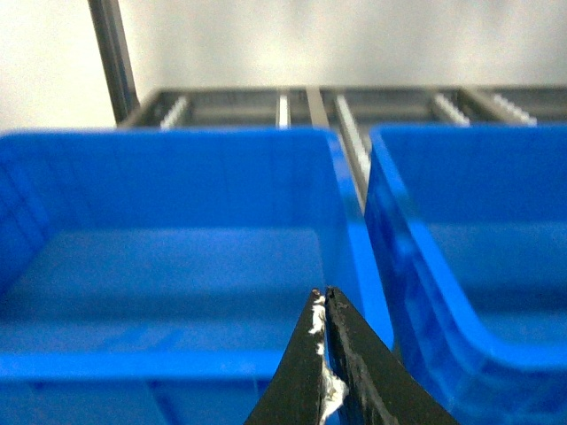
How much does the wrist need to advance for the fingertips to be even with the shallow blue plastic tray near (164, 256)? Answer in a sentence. Counting only the direction the gripper points, the shallow blue plastic tray near (164, 256) is ahead of the jaw tips by 32.3 centimeters.
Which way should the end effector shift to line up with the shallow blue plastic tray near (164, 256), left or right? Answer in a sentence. In the photo, the shallow blue plastic tray near (164, 256) is found to the left of the gripper.
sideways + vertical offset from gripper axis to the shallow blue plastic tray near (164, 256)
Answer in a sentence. In the end effector's frame, pointing the fingers straight at the shallow blue plastic tray near (164, 256) calls for a shift of 18.1 centimeters to the left and 21.9 centimeters down.
